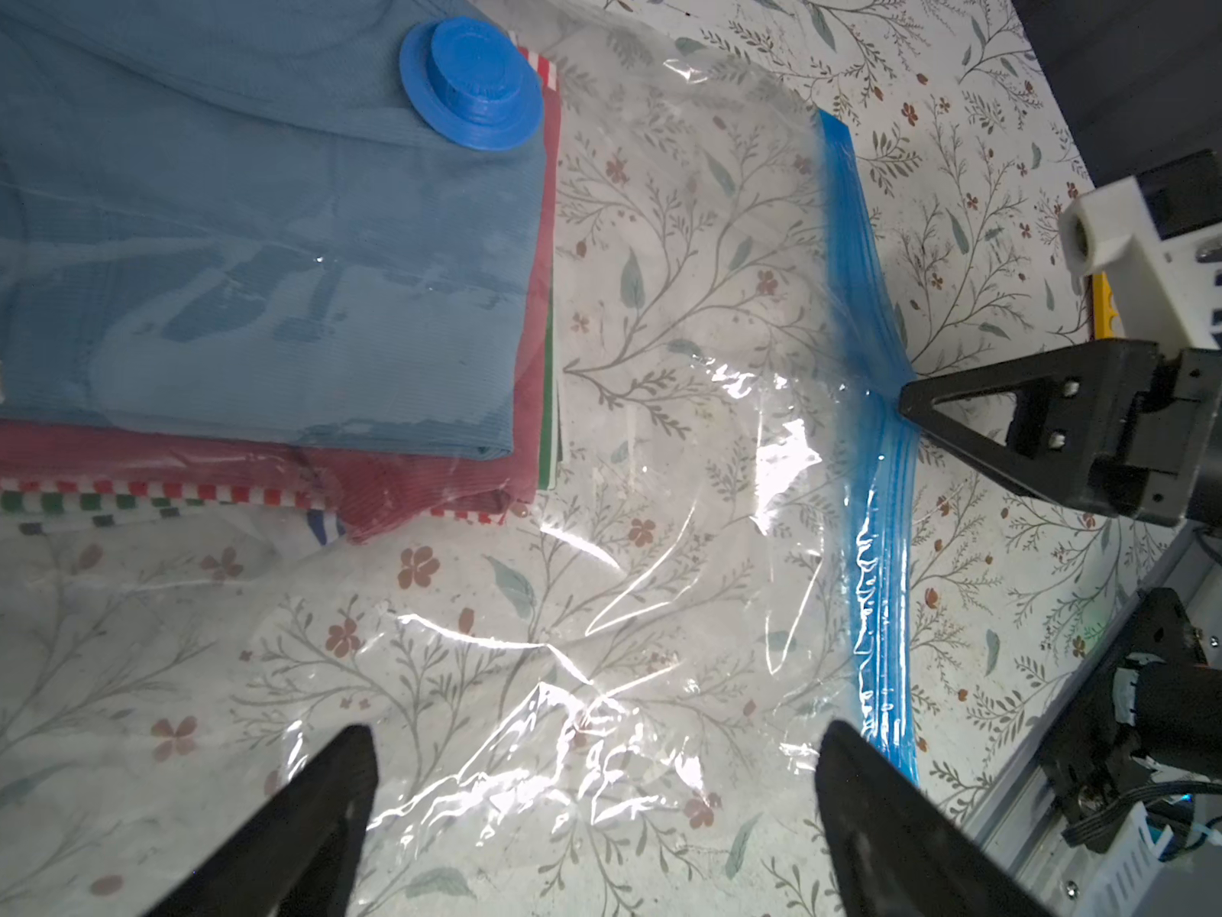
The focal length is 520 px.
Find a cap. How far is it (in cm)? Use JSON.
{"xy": [469, 81], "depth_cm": 17.8}
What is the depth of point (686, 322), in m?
0.281
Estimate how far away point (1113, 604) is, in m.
0.379
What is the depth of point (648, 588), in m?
0.248
